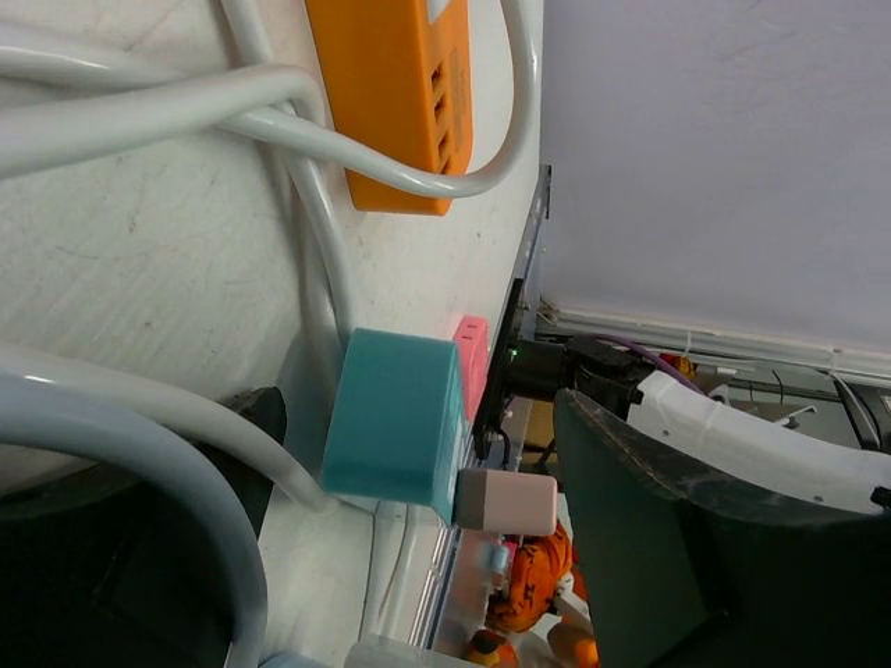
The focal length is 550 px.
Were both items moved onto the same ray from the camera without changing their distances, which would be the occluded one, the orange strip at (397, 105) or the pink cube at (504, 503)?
the pink cube
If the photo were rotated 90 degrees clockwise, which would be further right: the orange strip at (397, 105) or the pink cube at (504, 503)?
the orange strip
